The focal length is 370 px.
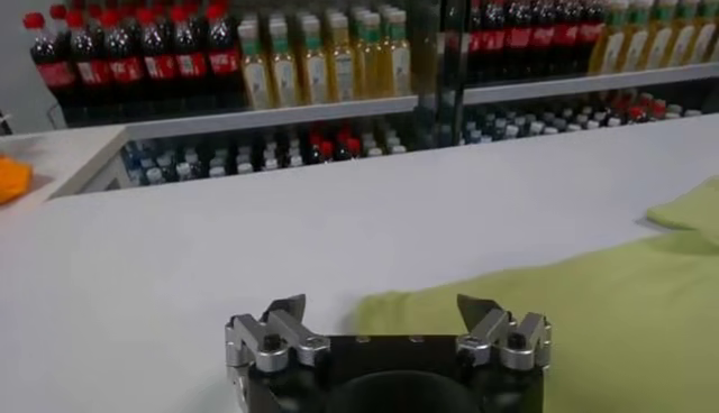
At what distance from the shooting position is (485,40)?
959 millimetres

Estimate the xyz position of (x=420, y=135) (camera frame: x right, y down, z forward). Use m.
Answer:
(0.157, -0.203, 1.004)

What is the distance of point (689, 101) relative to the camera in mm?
1241

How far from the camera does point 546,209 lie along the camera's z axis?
1.238 ft

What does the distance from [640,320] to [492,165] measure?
0.822ft

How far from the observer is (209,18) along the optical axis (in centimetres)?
81.4

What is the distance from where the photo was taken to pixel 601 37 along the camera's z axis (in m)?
1.03

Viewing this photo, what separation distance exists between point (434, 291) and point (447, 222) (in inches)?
3.92

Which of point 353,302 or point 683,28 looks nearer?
point 353,302

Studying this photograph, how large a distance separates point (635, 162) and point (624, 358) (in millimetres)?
328

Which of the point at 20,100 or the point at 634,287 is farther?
the point at 20,100

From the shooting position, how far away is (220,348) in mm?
246

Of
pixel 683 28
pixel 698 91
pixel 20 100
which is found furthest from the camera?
pixel 698 91

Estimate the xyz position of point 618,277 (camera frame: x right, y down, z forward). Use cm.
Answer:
(20.2, 5.4, 28.9)

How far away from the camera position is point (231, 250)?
33.7 centimetres

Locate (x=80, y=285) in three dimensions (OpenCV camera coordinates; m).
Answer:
(-0.235, 0.063, 0.304)

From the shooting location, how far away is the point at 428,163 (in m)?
0.47

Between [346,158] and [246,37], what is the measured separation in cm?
38.6

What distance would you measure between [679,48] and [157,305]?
56.97 inches

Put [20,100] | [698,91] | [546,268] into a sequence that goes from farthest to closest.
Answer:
[698,91], [20,100], [546,268]

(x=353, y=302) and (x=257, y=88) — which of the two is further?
(x=257, y=88)

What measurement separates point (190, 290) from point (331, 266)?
115 mm

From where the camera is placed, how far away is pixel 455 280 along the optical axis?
29.5 cm
